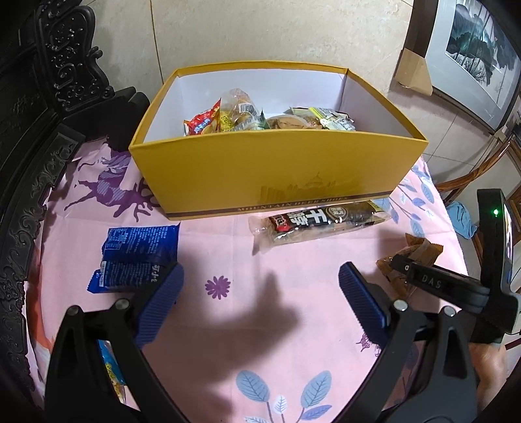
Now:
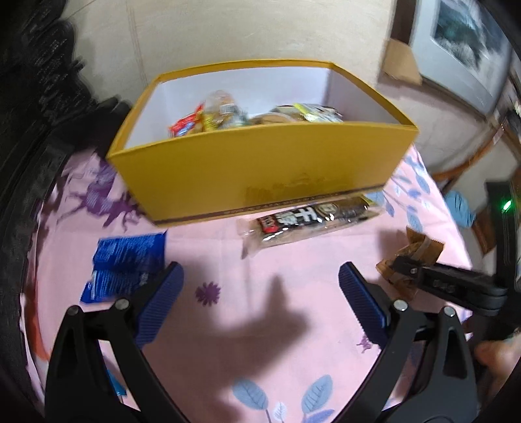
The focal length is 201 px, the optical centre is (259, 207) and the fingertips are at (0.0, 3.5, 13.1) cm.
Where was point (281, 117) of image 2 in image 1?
[296, 120]
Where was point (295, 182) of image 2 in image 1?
[308, 184]
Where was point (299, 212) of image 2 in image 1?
[310, 213]
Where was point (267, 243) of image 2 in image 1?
[279, 241]
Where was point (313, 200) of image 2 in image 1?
[324, 202]
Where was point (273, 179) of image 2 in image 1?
[287, 181]
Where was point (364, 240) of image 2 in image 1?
[369, 244]
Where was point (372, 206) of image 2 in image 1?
[378, 211]
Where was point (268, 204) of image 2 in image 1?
[281, 204]
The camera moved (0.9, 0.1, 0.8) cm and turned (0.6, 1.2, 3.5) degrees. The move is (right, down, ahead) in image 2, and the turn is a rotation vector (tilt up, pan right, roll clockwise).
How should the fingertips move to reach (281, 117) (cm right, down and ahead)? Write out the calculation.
Match in image 1: (296, 120)
Lens distortion: small
Without the rotation = (296, 120) rotated by (-0.6, -1.2, -3.5) degrees = (286, 121)
Parallax in x = 286 - 281 = 5 px, too small to triangulate
Estimated depth ~ 23.6 cm
Right of the camera ~ 2.7 cm
Down from the camera ~ -11.4 cm
From the fingertips = (right, down, depth) - fingertips = (2.7, -11.4, 23.6) - (0.0, 3.5, 13.1) = (2.7, -14.9, 10.5) cm
Between the fingers? no
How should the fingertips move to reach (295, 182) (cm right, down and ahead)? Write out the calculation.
Match in image 1: (308, 184)
Lens distortion: small
Without the rotation = (308, 184) rotated by (-0.6, -1.2, -3.5) degrees = (302, 183)
Parallax in x = 302 - 295 = 7 px, too small to triangulate
Estimated depth ~ 20.3 cm
Right of the camera = (x - centre x) * depth / focal length = (295 - 259) * 20.3 / 201 = 3.6 cm
Down from the camera = (y - centre y) * depth / focal length = (182 - 207) * 20.3 / 201 = -2.5 cm
From the fingertips = (right, down, depth) - fingertips = (3.6, -2.5, 20.3) - (0.0, 3.5, 13.1) = (3.6, -6.0, 7.2) cm
Between the fingers? no
